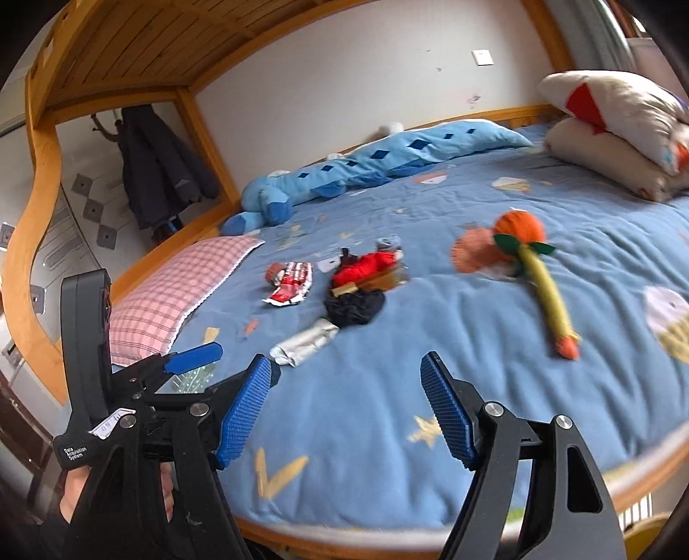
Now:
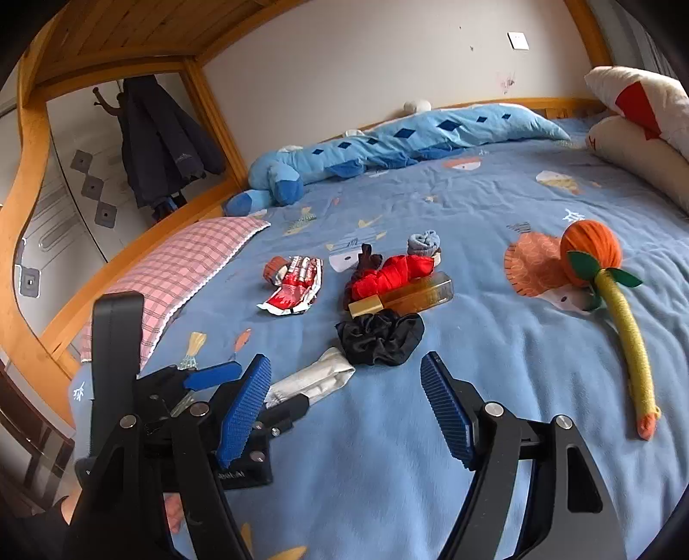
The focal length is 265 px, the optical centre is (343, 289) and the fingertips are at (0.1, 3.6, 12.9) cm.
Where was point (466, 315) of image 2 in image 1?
[418, 289]
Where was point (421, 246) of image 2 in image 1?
[385, 245]
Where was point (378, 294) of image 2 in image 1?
[353, 281]
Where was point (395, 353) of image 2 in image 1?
[365, 313]
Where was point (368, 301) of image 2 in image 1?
[346, 286]
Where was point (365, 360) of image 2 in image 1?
[345, 322]
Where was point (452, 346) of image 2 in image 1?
[405, 307]
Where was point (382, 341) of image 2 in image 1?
[356, 307]
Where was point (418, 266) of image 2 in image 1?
[382, 259]
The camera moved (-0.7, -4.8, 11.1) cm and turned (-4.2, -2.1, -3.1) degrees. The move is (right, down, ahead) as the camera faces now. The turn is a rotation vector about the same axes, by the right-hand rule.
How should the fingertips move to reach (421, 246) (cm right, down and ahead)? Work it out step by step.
Match in image 1: (385, 245)
Lens distortion: too large to triangulate
Depth by eye ~ 32.3 cm
Right of the camera ~ 9.9 cm
Down from the camera ~ -5.5 cm
From the fingertips = (right, down, depth) - fingertips = (9.9, -5.5, 32.3) - (0.1, 3.6, 12.9) = (9.8, -9.1, 19.4) cm
Is that point where the fingertips would close? no
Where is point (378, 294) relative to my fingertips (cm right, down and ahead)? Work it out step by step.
Match in image 1: (353, 281)
Lens distortion: small
With the camera's turn undone = (353, 281) rotated by (4.2, 2.1, 3.1) degrees = (364, 262)
Disparity in y = 262 - 294 = -32 px
Pixels from centre = 262 - 289 = -27 px
Depth = (focal length * move down - pixels from centre * move ahead) / disparity = (265 * (-4.8) - (-27) * 11.1) / (-32) = (-1272 - (-299.7)) / (-32) = -972.3 / (-32) = 30.4 cm
Right of the camera ~ 4.1 cm
Down from the camera ~ 0.7 cm
From the fingertips = (right, down, depth) - fingertips = (4.1, 0.7, 30.4) - (0.1, 3.6, 12.9) = (4.0, -2.9, 17.5) cm
Is that point where the fingertips would close? no
